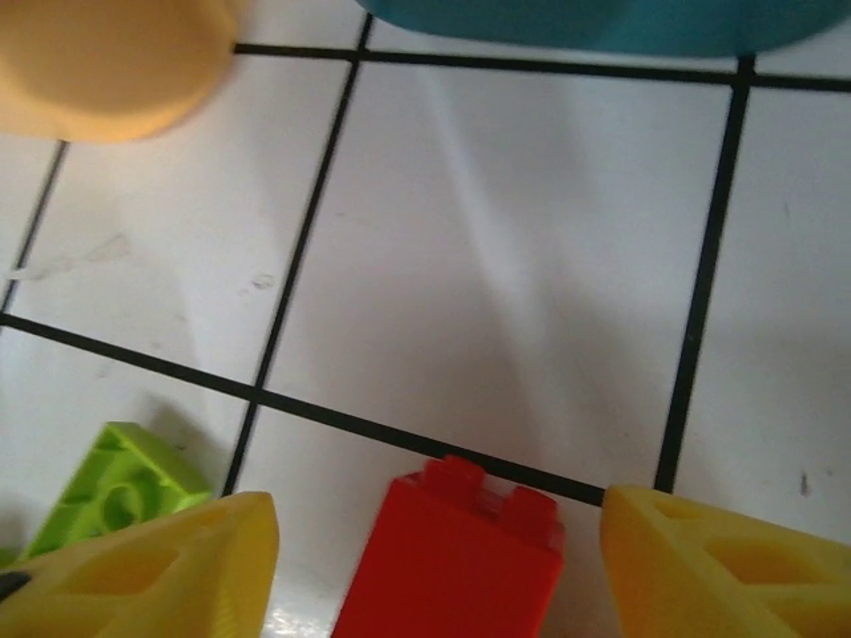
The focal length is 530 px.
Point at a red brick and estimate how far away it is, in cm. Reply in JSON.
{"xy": [459, 592], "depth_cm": 8.6}
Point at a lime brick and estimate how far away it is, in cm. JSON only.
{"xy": [113, 499], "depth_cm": 13.2}
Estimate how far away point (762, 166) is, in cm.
11.5
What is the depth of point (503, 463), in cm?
11.8
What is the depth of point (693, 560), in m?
0.064
